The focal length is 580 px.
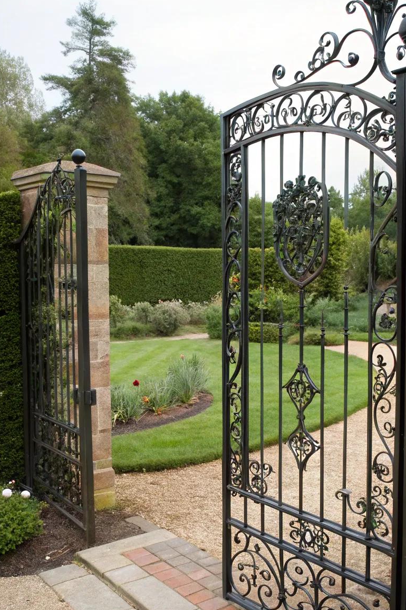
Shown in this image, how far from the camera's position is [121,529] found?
4.18 metres

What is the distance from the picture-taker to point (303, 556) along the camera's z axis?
2683 mm

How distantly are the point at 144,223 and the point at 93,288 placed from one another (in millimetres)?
24149

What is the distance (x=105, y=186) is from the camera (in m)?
4.64

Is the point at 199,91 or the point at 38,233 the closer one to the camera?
the point at 38,233

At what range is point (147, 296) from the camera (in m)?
19.7

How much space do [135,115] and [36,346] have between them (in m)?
26.1

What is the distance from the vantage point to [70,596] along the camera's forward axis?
3.28m

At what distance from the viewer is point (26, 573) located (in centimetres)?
365

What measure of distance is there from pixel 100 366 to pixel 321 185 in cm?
269

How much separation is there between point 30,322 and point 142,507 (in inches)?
69.2

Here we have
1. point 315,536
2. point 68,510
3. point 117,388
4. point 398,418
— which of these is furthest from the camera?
point 117,388

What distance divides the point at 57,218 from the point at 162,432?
3360 millimetres

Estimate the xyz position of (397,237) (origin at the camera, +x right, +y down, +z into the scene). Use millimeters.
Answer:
(743, -257, 2199)

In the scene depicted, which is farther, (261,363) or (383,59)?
(261,363)

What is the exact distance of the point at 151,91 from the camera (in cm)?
3460

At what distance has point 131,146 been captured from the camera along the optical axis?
27.6m

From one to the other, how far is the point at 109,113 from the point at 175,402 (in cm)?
2218

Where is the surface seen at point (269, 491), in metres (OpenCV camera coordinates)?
(0.60, 1.69, 5.16)

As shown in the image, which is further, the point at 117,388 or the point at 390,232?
the point at 117,388

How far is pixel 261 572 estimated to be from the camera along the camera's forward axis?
2.92 m

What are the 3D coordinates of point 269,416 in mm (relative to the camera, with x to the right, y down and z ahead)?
(853, 1434, 7376)

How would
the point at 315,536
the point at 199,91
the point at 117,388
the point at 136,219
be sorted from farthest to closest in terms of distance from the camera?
1. the point at 199,91
2. the point at 136,219
3. the point at 117,388
4. the point at 315,536
